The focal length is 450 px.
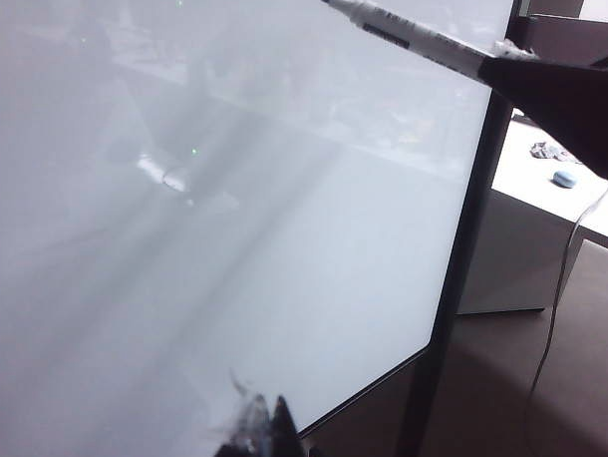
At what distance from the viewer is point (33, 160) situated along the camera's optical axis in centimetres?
25.5

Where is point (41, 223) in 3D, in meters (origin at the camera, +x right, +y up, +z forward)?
(-0.155, 0.003, 0.271)

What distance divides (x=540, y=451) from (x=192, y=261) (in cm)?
139.3

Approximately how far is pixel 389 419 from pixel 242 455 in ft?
4.794

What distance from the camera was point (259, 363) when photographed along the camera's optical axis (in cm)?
46.1

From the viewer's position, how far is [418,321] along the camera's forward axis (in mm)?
660

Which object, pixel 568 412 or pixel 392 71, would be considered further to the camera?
pixel 568 412

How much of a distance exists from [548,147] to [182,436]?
1306mm

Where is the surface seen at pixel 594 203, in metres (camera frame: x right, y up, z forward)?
(0.660, 0.058, 1.023)

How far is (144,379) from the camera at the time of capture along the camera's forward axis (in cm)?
37.3

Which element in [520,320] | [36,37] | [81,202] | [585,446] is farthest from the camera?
[520,320]

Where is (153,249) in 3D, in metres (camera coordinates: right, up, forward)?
(-0.108, -0.015, 0.327)

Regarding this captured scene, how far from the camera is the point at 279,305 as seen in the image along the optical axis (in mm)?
442

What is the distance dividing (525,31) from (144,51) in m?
0.418

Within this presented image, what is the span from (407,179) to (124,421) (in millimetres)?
357

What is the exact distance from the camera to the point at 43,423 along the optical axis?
0.331m

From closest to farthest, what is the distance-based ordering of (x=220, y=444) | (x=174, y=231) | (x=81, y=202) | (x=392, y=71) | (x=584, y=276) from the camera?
(x=81, y=202), (x=174, y=231), (x=392, y=71), (x=220, y=444), (x=584, y=276)

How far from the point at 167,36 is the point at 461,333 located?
5.668ft

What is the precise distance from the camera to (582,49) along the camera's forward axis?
1424 mm

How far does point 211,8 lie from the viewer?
0.934 ft

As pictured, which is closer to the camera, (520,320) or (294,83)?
(294,83)

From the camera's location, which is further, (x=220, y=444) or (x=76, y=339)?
(x=220, y=444)

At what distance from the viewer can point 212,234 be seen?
35.5 centimetres
